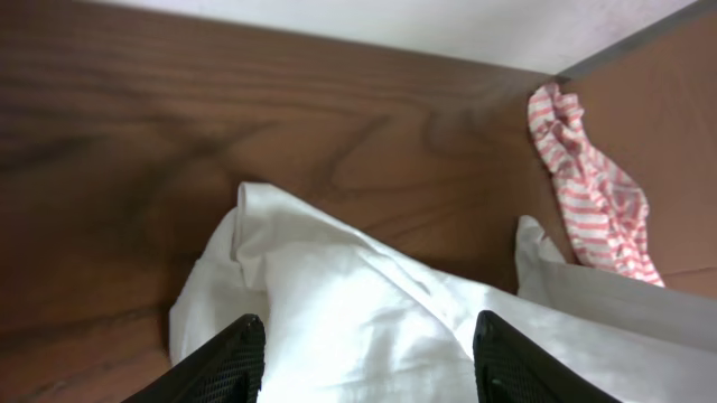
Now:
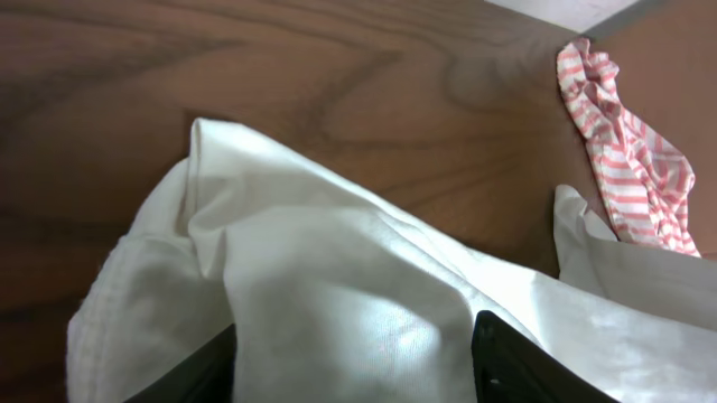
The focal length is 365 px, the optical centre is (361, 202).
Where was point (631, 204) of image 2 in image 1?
[591, 230]
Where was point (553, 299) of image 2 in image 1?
[502, 307]
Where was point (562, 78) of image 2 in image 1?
[532, 120]
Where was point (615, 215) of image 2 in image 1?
[576, 240]
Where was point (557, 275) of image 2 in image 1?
[515, 290]
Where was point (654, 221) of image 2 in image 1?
[613, 245]
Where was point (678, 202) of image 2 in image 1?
[635, 228]
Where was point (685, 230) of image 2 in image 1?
[644, 252]
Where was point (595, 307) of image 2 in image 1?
[533, 312]
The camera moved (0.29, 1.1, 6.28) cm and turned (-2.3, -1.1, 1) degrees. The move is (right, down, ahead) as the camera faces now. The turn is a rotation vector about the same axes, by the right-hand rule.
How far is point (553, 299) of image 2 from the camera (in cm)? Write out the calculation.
In image 1: (502, 307)
Lens distortion: small
With the camera's turn undone = (502, 307) rotated by (2.3, 1.1, -1) degrees = (510, 290)
Shift in x = 510 - 553 = -43 px
Pixels from centre = 510 - 361 = 149 px
Depth = (focal length × move right - pixels from centre × move ahead) / shift = (365 × 0.29 - 149 × 6.28) / (-43) = (105.85 - 935.72) / (-43) = -829.87 / (-43) = 19.3 cm
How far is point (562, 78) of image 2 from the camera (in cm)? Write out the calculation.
In image 1: (532, 120)
Lens distortion: small
With the camera's turn undone = (532, 120) rotated by (2.3, 1.1, -1) degrees = (541, 101)
Shift in y = 101 - 78 = 23 px
Pixels from centre = 101 - 202 = -101 px
Depth = (focal length × move down - pixels from centre × move ahead) / shift = (365 × 1.1 - (-101) × 6.28) / 23 = (401.5 - (-634.28)) / 23 = 1035.78 / 23 = 45.0 cm
